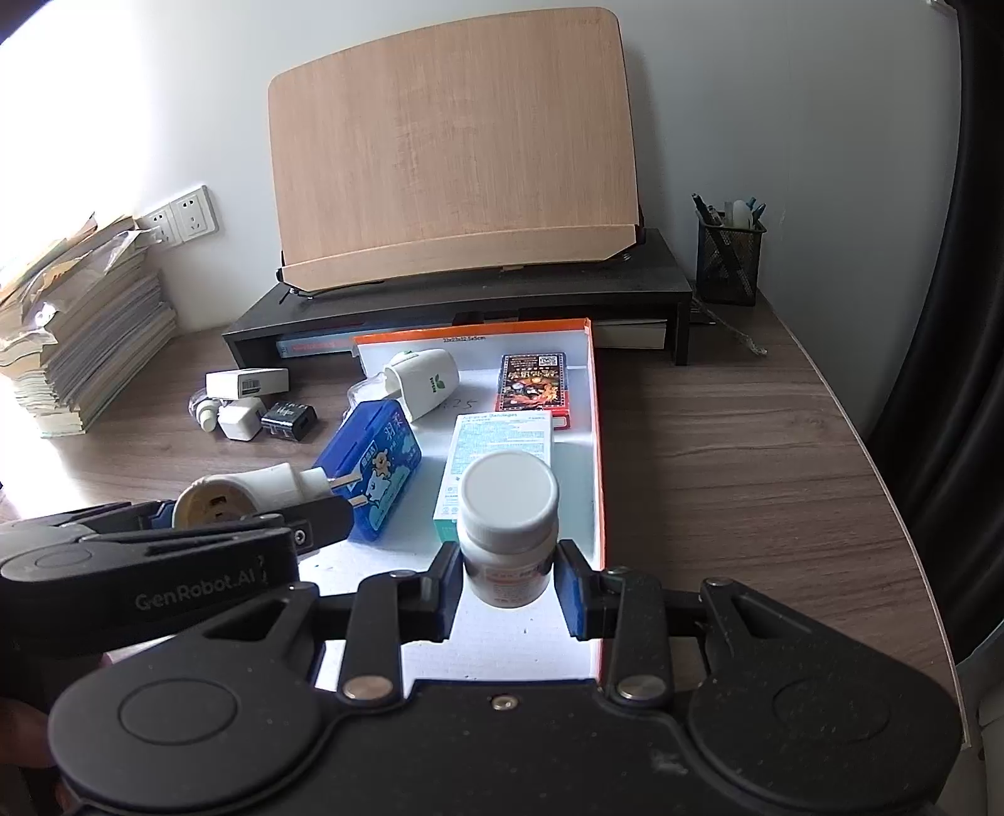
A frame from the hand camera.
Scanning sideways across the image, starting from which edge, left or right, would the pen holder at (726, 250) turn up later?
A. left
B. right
A. left
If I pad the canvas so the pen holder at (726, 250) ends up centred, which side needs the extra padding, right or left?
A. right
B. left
A. right
